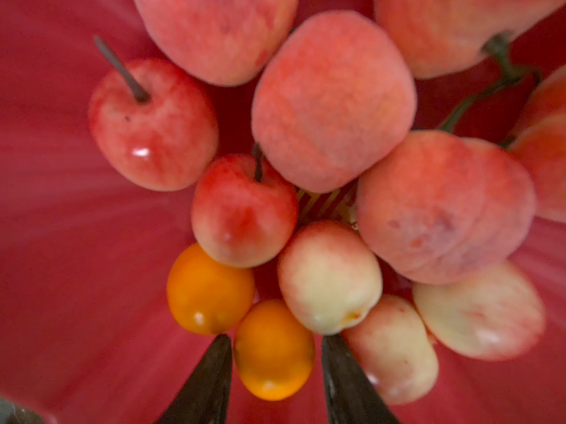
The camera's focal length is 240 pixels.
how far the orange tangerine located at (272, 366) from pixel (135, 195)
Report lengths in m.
0.079
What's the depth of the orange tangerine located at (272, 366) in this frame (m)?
0.075
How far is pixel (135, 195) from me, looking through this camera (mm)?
94
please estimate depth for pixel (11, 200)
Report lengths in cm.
7.2
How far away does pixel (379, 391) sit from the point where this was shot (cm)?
8.3
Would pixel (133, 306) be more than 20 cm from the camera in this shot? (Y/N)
N
